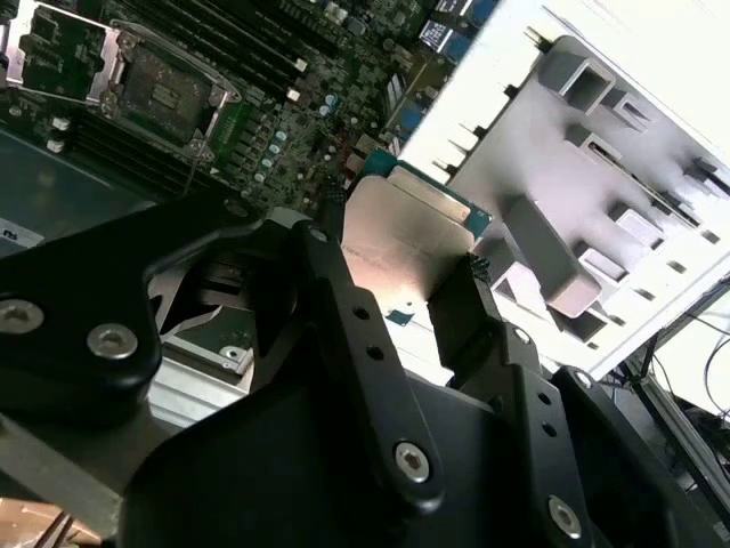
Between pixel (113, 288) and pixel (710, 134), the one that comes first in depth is pixel (113, 288).
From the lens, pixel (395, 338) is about 50.3 centimeters away.
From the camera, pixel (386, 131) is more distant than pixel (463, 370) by 21.6 centimeters.
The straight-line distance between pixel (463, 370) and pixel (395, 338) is 38.1 centimeters.
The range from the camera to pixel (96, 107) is 35.4 centimeters.
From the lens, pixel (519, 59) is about 35.6 centimeters away.
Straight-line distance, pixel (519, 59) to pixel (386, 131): 12.5 centimeters.
